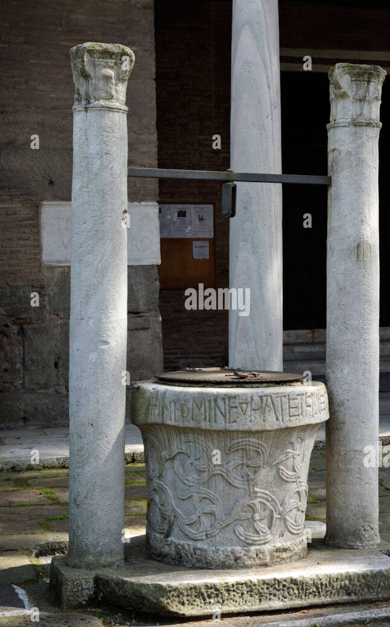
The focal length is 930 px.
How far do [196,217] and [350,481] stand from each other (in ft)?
22.4

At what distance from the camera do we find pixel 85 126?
3.71 metres

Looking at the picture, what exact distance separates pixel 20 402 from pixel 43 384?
24 centimetres

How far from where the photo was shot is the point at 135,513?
17.3ft

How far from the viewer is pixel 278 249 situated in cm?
642

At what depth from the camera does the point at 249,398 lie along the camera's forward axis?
360cm

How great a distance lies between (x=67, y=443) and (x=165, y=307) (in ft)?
11.7

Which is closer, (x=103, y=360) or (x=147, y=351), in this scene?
(x=103, y=360)

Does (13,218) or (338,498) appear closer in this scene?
(338,498)

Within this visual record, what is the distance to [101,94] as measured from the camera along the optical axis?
12.2 ft

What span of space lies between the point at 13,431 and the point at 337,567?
14.7 feet

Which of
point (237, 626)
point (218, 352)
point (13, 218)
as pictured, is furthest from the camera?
point (218, 352)

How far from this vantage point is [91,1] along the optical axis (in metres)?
7.97

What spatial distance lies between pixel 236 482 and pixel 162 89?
300 inches

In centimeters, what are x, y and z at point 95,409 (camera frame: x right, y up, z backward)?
(-40, -38, -370)

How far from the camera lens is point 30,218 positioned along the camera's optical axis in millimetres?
7831

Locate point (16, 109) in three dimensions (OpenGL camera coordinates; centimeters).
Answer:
(-149, 170, -781)

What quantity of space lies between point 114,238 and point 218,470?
1.01m

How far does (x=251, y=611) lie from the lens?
140 inches

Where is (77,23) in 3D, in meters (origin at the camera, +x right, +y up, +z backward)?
(-1.00, 2.45, -7.94)

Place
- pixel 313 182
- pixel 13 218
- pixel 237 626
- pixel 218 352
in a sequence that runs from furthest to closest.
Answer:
pixel 218 352 → pixel 13 218 → pixel 313 182 → pixel 237 626

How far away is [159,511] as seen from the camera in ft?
12.6

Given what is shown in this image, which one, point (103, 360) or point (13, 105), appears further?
point (13, 105)
